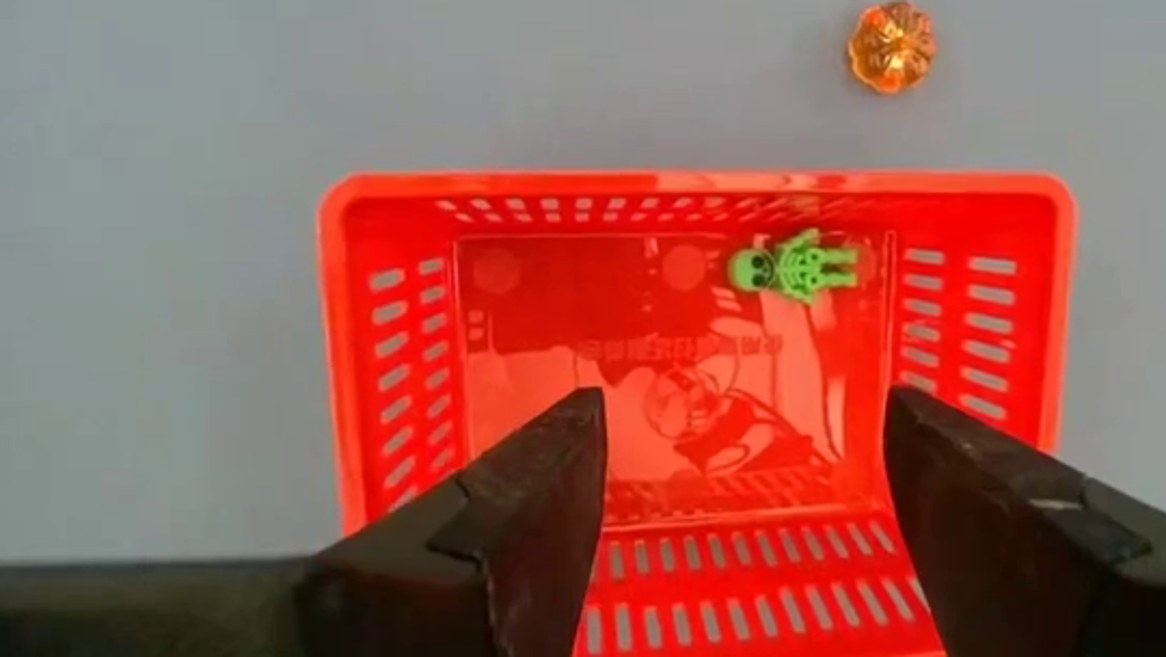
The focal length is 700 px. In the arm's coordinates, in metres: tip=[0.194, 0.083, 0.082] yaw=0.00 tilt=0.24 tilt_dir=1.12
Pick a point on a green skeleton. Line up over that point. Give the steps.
Green skeleton: at (787, 271)
Where the gripper would land: (692, 323)
Gap right in the picture ≈ 0.024 m
Gap up in the picture ≈ 0.015 m
Picture right, in the arm's axes = (cos(yaw), sin(yaw)) = (cos(0.00), sin(0.00)) = (1.000, 0.000)
Picture up, in the arm's axes = (-sin(yaw), cos(yaw)) = (0.000, 1.000)
Move = gap right × picture right + gap up × picture up = 0.024 × (1.000, 0.000) + 0.015 × (0.000, 1.000) = (0.024, 0.015) m
Goal = tip + move = (0.194, 0.083) + (0.024, 0.015) = (0.218, 0.098) m
Length of the move = √(0.024² + 0.015²) = 0.028 m
Lined up already (within 0.02 m)? 0.028 ≥ 0.02, so no
